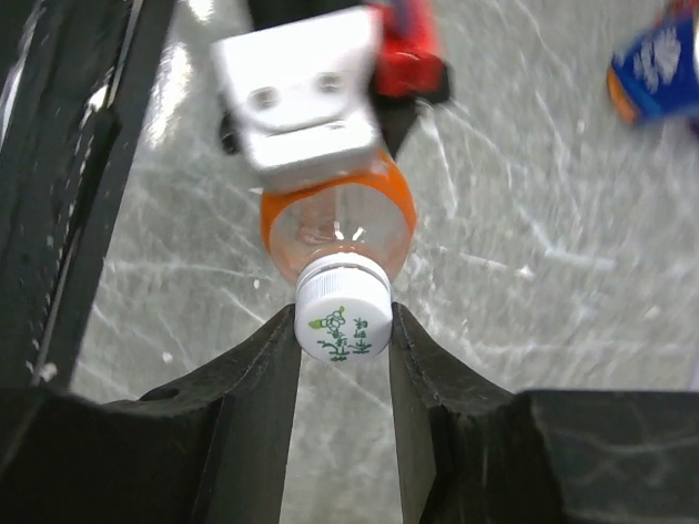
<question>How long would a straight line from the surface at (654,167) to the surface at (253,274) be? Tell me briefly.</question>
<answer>About 19.2 in apart.</answer>
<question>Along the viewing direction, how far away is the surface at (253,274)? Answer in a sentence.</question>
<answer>The surface at (253,274) sits about 16.6 in away.</answer>
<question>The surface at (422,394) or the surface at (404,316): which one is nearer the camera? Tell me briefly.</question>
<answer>The surface at (422,394), by the look of it.</answer>
